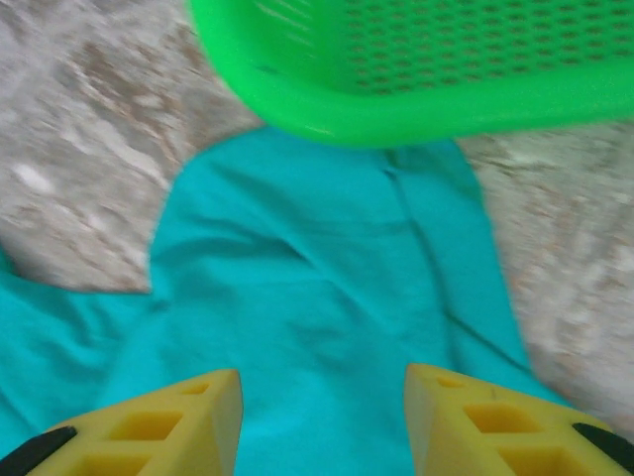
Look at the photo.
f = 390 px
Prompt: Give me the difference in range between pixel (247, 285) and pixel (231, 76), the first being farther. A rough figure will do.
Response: 9 cm

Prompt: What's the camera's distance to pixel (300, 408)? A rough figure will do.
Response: 22 cm

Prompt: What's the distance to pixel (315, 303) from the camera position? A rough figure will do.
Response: 22 cm

